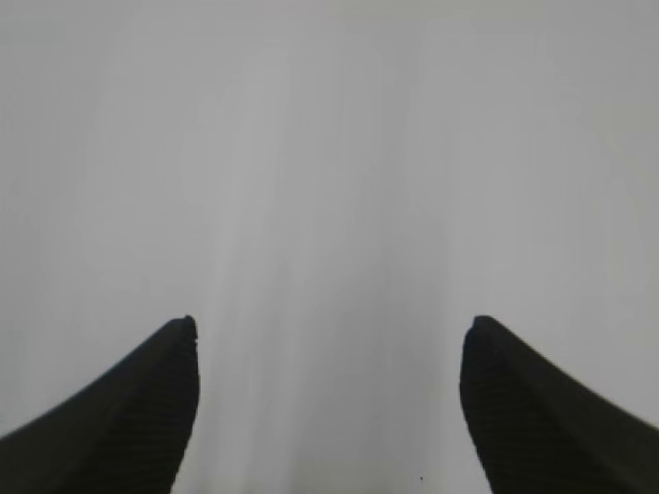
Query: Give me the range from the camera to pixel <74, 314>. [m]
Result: 0.294 m
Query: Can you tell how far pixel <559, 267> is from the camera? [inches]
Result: 12.0 in
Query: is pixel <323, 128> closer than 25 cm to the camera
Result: No
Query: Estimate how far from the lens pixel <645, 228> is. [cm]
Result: 31.3 cm
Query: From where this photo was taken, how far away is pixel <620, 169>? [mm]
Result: 325 mm
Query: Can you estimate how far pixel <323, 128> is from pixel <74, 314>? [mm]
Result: 188 mm
